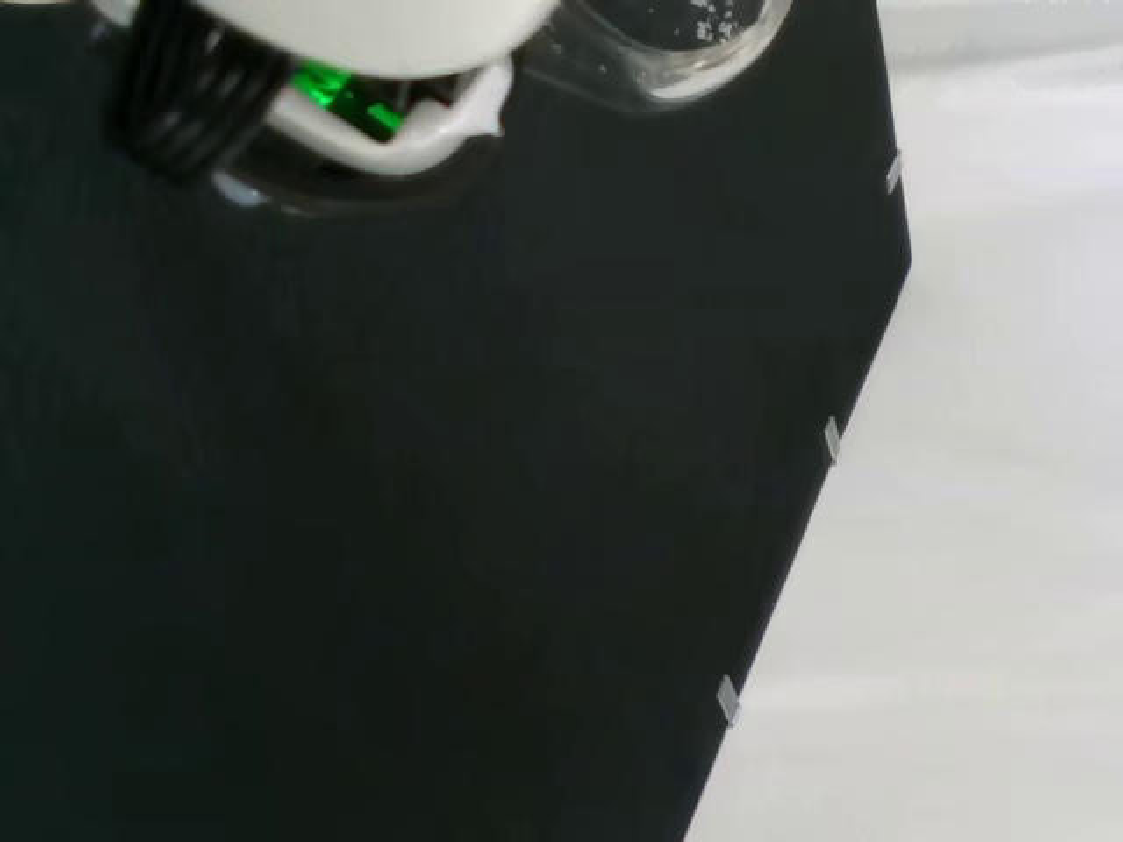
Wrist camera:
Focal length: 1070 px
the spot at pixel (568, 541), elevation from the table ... 0.0 centimetres
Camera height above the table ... 29.9 centimetres
